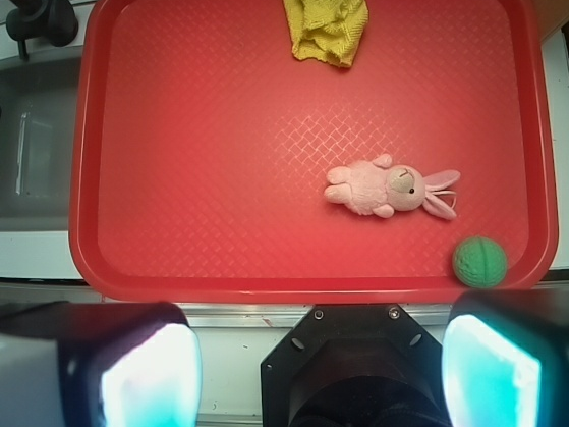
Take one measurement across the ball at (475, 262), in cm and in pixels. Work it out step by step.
Physical size ≈ 4.2 cm
Endpoints: (453, 262), (507, 262)
Size in pixels = 507 - 453 = 54 px
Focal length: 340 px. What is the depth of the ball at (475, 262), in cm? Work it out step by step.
Distance from the camera = focal length × physical size / size in pixels = 340 × 4.2 / 54 = 26.4 cm
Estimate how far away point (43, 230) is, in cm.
29.8
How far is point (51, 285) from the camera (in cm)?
29.5
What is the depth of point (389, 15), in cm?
30.1
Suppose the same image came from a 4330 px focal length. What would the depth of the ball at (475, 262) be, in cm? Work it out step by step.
Distance from the camera = focal length × physical size / size in pixels = 4330 × 4.2 / 54 = 336.8 cm
